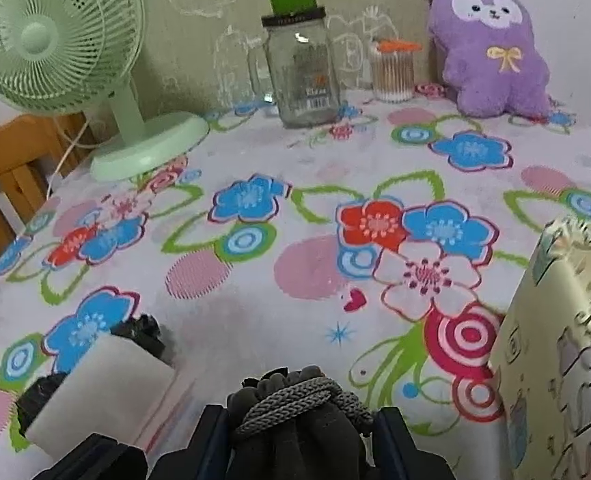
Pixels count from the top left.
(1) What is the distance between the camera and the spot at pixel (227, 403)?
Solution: 11.4 centimetres, roughly.
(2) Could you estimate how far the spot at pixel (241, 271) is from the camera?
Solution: About 29.7 centimetres.
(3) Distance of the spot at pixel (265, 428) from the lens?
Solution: Looks like 10.4 centimetres.
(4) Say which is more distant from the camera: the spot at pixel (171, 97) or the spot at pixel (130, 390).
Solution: The spot at pixel (171, 97) is further.
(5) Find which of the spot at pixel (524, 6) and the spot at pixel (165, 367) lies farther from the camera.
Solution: the spot at pixel (524, 6)
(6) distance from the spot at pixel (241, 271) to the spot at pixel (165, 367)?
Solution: ~11.4 centimetres
